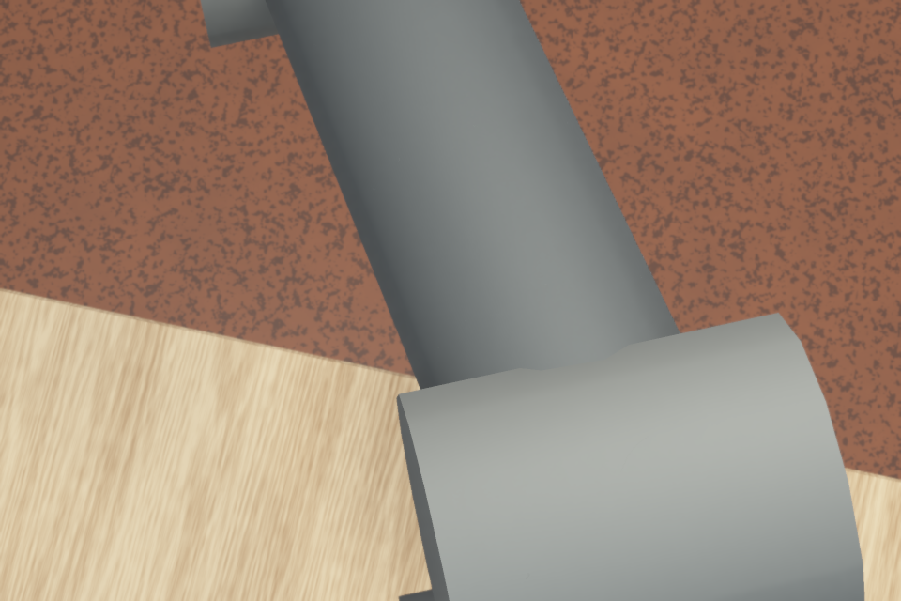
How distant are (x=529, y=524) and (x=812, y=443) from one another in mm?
68

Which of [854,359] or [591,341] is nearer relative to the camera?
[591,341]

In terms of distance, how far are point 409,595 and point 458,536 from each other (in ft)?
1.416

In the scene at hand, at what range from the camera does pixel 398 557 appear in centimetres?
110.9

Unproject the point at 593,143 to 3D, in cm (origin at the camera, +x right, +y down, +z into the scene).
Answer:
(11.5, -12.6, 192.3)

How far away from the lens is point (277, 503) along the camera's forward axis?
3.665 ft

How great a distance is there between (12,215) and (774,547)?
1424 mm

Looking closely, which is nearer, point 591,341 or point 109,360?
point 591,341

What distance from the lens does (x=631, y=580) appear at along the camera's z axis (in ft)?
1.787

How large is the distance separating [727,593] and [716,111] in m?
1.410

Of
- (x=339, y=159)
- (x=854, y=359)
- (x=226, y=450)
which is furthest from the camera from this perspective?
(x=854, y=359)

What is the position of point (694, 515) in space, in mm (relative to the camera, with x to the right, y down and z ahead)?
(55, 49, 544)

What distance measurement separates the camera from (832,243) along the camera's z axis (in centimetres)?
189.6

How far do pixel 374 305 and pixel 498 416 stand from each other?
1323mm

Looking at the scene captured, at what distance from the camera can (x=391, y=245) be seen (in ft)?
2.036

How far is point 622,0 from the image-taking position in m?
1.962

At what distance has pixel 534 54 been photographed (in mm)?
649

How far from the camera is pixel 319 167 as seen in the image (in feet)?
6.284

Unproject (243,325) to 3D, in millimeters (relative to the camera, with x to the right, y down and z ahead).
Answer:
(-162, 19, 1874)

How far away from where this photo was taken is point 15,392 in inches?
44.63

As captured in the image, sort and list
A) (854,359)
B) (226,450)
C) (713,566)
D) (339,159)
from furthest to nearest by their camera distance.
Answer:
(854,359) → (226,450) → (339,159) → (713,566)

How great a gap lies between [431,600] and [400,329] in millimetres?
357
